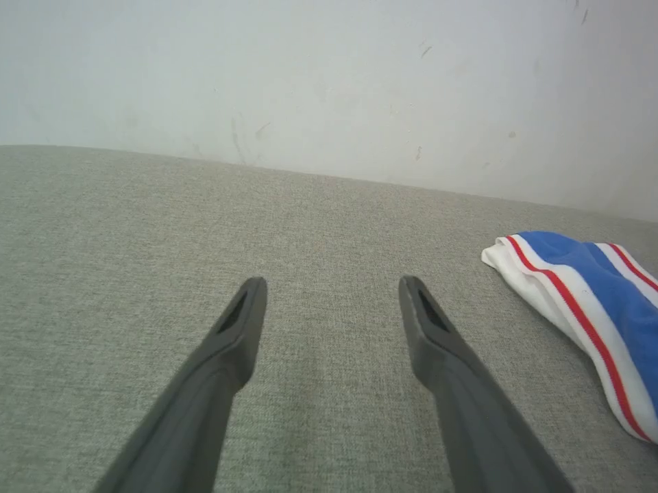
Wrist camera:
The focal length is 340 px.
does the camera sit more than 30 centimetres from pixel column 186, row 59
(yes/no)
Yes.
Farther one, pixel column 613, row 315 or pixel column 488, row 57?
pixel column 488, row 57
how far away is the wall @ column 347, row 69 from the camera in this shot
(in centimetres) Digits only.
42.4
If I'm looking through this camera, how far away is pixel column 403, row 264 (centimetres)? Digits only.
23.3
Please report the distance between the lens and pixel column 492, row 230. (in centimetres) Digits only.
29.7
